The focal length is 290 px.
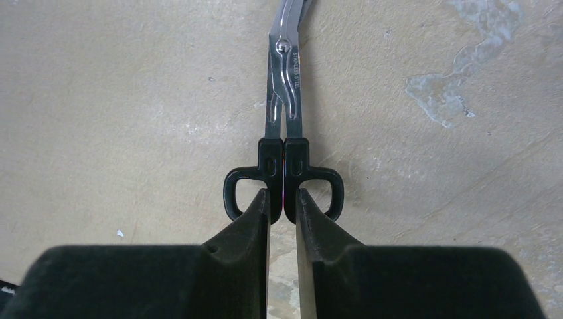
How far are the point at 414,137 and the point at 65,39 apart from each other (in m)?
0.20

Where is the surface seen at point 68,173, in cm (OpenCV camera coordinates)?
(-15.2, 0.6, 19.8)

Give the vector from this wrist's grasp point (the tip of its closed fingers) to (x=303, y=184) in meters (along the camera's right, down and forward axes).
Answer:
(0.011, -0.003, 0.021)

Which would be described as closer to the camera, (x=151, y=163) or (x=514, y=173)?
(x=514, y=173)

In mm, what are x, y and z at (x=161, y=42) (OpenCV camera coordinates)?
(-67, -65, 153)

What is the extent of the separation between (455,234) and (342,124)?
9.5cm

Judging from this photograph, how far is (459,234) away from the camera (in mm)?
169

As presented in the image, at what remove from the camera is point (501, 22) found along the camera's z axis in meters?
0.13

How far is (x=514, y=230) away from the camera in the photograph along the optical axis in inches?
6.40

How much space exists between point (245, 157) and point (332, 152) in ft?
0.17

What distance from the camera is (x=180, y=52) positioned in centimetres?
15.4

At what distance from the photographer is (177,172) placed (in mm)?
183

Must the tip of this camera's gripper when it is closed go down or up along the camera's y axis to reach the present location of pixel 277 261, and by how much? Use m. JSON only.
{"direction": "down", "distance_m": 0.052}

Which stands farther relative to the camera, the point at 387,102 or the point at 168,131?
the point at 168,131

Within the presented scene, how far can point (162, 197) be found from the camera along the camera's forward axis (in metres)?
0.19

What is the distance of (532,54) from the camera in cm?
12.9

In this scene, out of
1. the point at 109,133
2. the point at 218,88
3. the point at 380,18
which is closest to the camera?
the point at 380,18

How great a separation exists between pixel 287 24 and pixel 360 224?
119mm

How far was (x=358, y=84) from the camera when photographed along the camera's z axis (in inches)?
5.74

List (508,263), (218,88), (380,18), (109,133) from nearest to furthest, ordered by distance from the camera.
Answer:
(508,263)
(380,18)
(218,88)
(109,133)

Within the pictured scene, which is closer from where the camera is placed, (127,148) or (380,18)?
(380,18)

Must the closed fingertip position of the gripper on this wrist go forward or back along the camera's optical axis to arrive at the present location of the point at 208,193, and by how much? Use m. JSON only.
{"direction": "forward", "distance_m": 0.036}

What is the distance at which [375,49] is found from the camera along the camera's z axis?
0.14 m

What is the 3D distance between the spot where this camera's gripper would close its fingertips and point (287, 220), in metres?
0.04

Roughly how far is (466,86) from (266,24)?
0.10m

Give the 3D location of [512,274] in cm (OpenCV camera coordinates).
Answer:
(2.5, 1.2, 3.2)

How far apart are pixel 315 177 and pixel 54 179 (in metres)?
0.19
